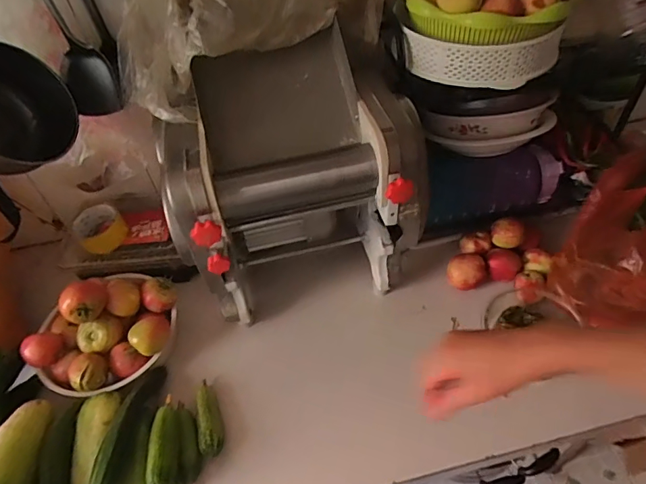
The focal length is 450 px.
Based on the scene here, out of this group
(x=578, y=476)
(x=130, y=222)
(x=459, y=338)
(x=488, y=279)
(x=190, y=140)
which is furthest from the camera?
(x=578, y=476)

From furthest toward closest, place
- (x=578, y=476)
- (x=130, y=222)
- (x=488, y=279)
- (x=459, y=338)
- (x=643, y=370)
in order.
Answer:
(x=578, y=476) → (x=130, y=222) → (x=488, y=279) → (x=459, y=338) → (x=643, y=370)

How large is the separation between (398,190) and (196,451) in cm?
44.3

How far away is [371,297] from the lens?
0.786m

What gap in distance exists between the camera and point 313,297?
0.787 metres

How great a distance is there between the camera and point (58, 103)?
65.7 cm

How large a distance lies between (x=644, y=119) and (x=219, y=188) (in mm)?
1117

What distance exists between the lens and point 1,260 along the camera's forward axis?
75.6cm

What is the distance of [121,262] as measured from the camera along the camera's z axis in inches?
30.27

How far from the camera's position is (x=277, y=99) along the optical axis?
0.643m

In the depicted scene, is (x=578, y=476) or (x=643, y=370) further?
(x=578, y=476)

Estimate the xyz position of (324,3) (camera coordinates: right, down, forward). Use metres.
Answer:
(0.002, -0.311, 0.587)

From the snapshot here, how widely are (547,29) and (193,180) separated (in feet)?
1.569

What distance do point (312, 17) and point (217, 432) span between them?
57.6 cm

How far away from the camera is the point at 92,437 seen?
596mm

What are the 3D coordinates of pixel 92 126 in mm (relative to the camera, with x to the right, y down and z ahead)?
(-371, -187, 727)

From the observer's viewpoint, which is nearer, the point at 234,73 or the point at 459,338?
the point at 459,338

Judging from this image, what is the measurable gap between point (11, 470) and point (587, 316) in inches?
31.32

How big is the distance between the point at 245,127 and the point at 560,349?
0.489 meters

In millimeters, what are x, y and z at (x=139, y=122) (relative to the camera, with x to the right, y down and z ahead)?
(-272, -178, 667)

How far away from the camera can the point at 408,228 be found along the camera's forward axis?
2.112 ft

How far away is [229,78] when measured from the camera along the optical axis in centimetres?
61.2

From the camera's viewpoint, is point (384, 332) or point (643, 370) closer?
point (643, 370)
